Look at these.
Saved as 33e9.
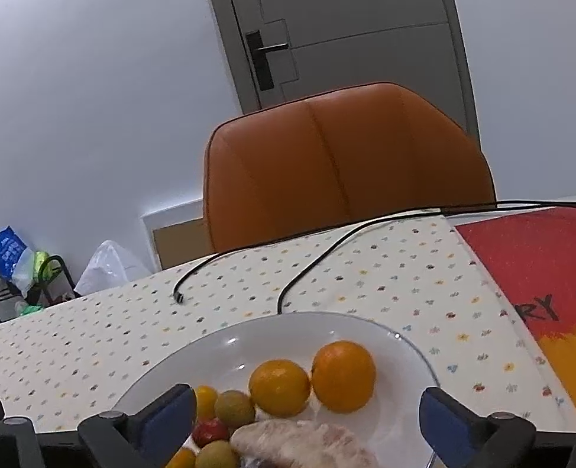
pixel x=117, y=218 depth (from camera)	1.79 metres
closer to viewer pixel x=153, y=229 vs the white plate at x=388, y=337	the white plate at x=388, y=337
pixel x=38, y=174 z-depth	1.73 metres
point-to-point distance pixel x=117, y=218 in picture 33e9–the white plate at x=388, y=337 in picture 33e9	1.72 metres
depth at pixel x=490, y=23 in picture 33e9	1.22 metres
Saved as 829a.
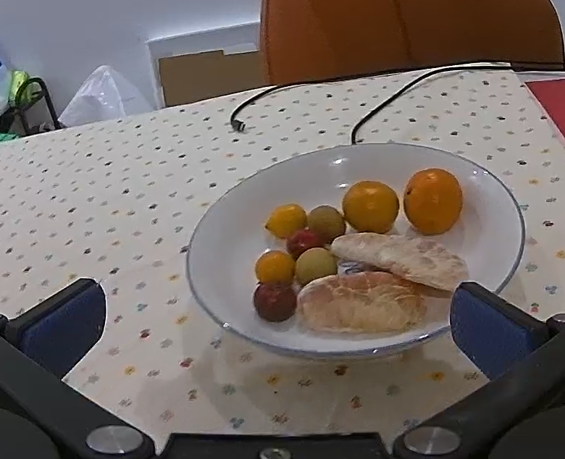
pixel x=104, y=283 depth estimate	0.39 metres
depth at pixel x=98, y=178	0.53 metres
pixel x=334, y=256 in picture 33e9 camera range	0.47 metres
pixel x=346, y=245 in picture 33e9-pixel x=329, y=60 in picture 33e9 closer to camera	pixel x=346, y=245 in picture 33e9
